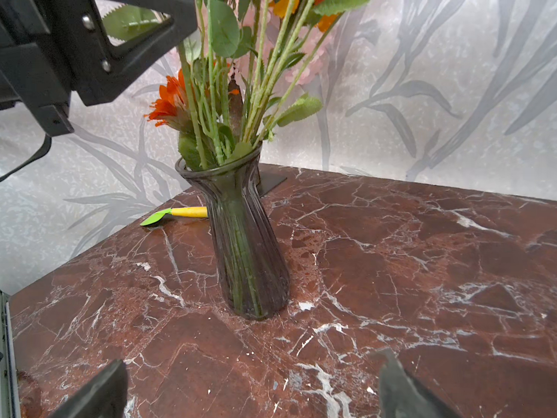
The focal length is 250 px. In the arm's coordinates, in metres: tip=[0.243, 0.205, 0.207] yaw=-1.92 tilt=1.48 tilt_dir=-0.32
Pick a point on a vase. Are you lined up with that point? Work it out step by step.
Vase: pixel (245, 240)
Going straight down, the gripper lands: below the picture
Error right in the picture: about -0.027 m
Error up in the picture: about 0.187 m
Picture right, in the arm's axes = (cos(yaw), sin(yaw)) = (cos(-1.92), sin(-1.92)) = (-0.342, -0.940)
Picture up, in the arm's axes = (-sin(yaw), cos(yaw)) = (0.940, -0.342)
Move = error right * picture right + error up * picture up = -0.027 * (-0.342, -0.940) + 0.187 * (0.940, -0.342) = (0.185, -0.039) m
Target = tip + move = (0.243, 0.205) + (0.185, -0.039) = (0.428, 0.166) m
Length of the move = sqrt(0.185^2 + (-0.039)^2) = 0.189 m
Lined up (within 0.02 m)? 0.189 >= 0.02, so no
